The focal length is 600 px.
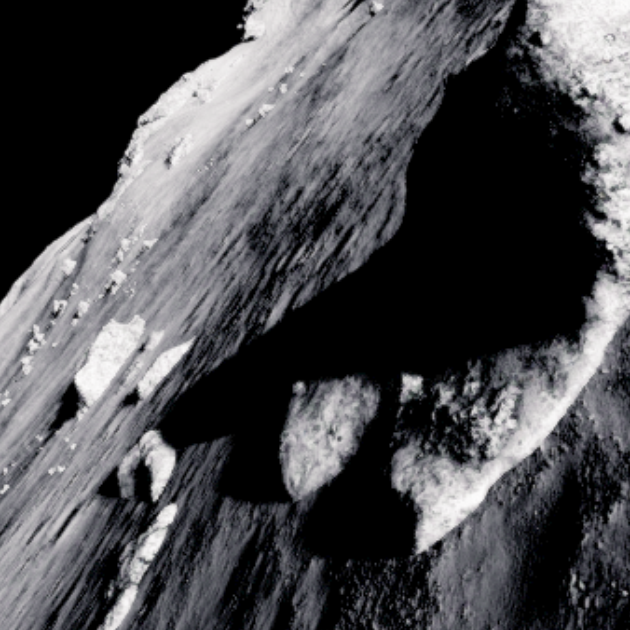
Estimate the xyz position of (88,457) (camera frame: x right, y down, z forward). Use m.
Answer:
(-9.58, 5.75, 25.38)

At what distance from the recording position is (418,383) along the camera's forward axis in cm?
875

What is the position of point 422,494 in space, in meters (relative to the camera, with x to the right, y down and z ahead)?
(1.09, 1.84, 7.07)

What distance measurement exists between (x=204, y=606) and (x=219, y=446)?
451 centimetres

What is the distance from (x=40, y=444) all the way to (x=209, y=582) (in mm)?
30212

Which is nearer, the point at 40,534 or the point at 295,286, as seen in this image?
the point at 295,286

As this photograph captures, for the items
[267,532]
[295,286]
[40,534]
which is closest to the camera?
[267,532]

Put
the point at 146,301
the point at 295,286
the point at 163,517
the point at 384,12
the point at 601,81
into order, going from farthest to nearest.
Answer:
1. the point at 384,12
2. the point at 146,301
3. the point at 295,286
4. the point at 163,517
5. the point at 601,81

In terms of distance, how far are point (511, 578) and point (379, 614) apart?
171 centimetres

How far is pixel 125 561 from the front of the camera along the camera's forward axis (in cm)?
1374

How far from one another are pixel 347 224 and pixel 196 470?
849cm

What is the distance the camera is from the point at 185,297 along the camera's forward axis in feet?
114

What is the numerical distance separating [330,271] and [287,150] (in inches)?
1134

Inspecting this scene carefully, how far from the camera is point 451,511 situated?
22.2 feet

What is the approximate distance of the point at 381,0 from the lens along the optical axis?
7433 cm

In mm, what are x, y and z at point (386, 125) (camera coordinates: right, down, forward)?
(2988, -8184, 24970)

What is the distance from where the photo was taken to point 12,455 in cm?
4183

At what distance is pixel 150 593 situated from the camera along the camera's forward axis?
1225 cm

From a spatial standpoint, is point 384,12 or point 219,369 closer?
point 219,369

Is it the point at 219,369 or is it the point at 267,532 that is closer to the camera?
the point at 267,532

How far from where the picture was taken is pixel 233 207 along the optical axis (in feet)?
145

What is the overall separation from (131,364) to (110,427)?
230 inches

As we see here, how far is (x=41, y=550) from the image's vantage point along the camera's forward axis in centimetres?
2141
